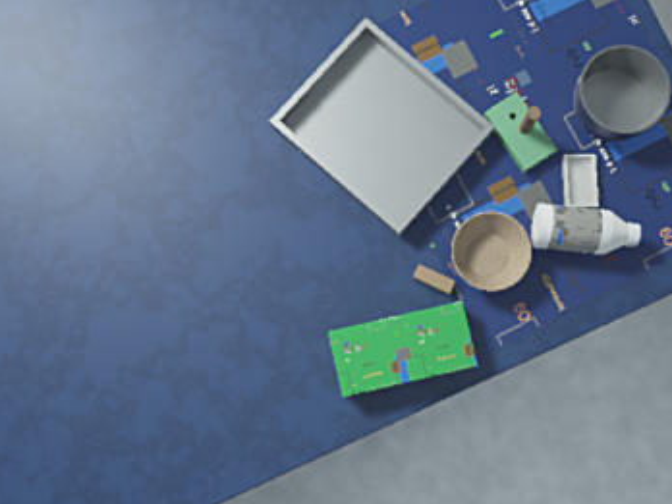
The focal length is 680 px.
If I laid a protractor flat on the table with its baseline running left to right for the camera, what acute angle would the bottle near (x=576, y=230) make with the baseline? 6 deg
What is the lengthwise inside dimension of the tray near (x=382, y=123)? 21.3 cm
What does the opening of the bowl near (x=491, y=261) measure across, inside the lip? 10.0 cm
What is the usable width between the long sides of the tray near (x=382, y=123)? 17.6 cm
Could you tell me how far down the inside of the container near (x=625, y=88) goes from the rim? 5.2 cm
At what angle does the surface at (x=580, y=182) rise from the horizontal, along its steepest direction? 1 deg
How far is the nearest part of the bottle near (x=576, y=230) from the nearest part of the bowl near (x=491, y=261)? 0.8 cm
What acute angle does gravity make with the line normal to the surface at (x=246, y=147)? 0 deg
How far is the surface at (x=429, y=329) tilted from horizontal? 0 deg
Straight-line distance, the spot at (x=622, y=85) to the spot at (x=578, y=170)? 13.8 cm
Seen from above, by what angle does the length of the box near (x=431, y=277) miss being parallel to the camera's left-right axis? 26 deg
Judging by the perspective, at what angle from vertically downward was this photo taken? 11 deg
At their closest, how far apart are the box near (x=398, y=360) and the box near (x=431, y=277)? 1.5 cm
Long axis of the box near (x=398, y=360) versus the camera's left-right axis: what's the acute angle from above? 12 deg
